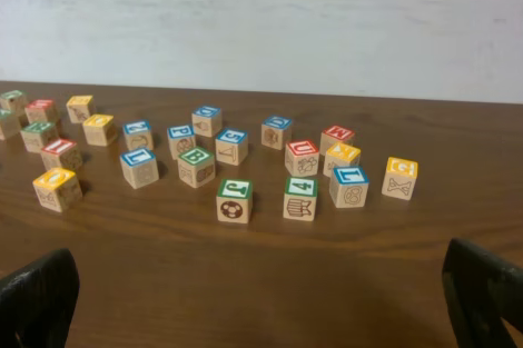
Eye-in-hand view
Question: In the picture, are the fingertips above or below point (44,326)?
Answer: Above

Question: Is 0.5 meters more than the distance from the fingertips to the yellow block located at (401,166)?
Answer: Yes

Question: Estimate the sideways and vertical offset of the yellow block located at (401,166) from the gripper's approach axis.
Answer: Right 0.155 meters, down 0.105 meters

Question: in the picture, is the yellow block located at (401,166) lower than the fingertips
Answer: No

